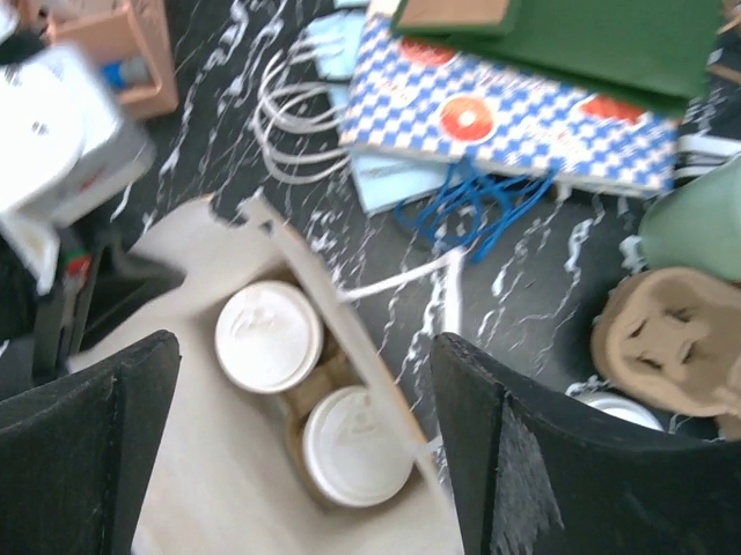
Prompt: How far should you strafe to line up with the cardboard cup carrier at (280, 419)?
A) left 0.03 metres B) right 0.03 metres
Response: A

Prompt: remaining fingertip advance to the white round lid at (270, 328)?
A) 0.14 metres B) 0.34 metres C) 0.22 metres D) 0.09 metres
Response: A

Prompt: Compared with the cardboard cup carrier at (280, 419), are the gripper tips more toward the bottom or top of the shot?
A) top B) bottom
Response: A

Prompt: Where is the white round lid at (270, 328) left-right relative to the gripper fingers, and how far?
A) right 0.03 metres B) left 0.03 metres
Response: B

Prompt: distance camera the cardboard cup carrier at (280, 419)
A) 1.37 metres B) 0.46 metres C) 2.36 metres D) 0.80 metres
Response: B

